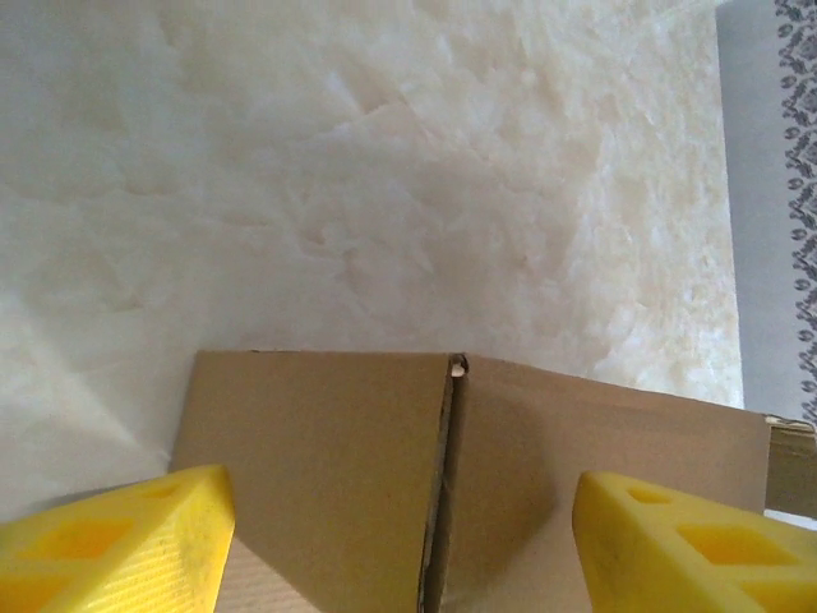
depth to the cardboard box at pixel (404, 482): 9cm.
